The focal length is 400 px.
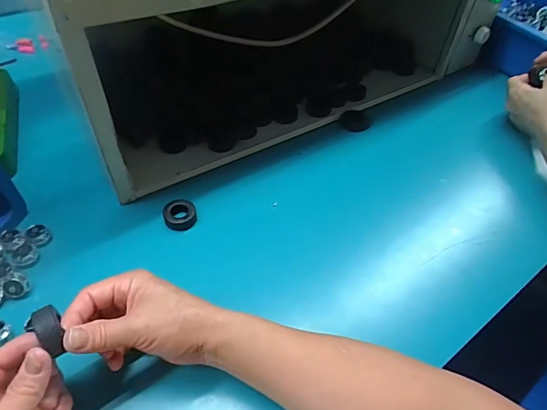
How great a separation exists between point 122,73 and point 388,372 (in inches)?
20.08

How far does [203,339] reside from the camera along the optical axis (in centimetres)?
31.5

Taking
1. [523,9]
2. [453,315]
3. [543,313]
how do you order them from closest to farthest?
[453,315]
[543,313]
[523,9]

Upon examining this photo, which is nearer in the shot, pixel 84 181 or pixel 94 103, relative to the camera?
pixel 94 103

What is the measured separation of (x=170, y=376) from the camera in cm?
35.3

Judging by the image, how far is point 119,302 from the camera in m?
0.328

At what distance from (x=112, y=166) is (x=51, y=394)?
245mm

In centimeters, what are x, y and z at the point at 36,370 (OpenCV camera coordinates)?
(-16.3, 11.4, 27.6)

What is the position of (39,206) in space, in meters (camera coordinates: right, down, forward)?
(-0.284, 0.002, 0.487)

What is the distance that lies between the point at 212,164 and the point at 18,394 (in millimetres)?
358

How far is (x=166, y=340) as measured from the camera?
0.307m

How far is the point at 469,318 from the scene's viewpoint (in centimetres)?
42.7

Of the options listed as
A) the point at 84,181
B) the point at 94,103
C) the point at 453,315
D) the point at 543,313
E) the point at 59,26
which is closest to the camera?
the point at 59,26

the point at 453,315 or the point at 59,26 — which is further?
the point at 453,315

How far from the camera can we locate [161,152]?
0.555 metres

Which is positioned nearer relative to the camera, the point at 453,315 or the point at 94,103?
the point at 94,103

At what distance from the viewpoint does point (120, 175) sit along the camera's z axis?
473mm

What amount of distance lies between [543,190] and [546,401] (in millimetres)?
502

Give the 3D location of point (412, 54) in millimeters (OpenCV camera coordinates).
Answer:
(270, -291, 779)

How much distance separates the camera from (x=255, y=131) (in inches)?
23.81

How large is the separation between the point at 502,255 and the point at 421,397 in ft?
0.907

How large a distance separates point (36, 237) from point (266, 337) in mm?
297

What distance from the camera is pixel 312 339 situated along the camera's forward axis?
32.1 centimetres
